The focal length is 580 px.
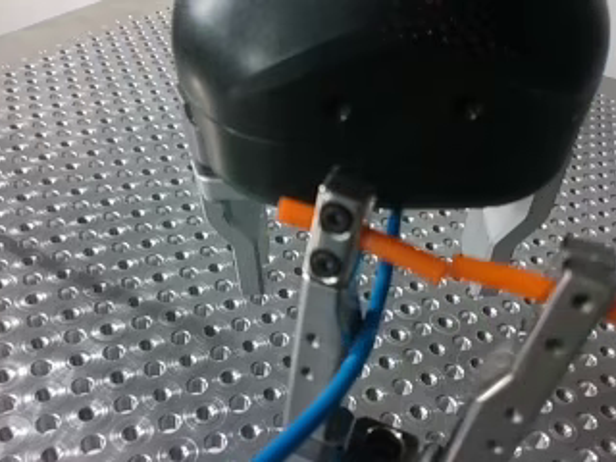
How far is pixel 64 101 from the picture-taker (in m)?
0.430

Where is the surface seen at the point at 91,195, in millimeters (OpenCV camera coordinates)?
(-125, -20, 343)

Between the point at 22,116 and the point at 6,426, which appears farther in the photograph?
the point at 22,116

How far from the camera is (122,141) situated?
396 mm

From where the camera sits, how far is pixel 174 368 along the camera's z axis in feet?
0.825

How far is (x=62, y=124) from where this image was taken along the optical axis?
407 millimetres

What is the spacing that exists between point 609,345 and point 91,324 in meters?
0.254

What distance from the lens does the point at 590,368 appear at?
0.281 meters

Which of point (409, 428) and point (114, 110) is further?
point (114, 110)

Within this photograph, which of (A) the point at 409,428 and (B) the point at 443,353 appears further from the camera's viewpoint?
(B) the point at 443,353

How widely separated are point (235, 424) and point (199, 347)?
0.043 meters

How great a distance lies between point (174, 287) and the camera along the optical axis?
0.291 metres

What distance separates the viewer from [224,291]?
29.3 cm

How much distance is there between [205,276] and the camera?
0.300m

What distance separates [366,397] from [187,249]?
0.127 meters

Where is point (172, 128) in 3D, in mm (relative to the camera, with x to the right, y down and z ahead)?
(-97, -74, 424)

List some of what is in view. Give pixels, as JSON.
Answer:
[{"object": "orange rod", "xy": [410, 260]}, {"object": "slim screwed bracket", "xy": [330, 253]}]

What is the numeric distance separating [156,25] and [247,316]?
1.306ft
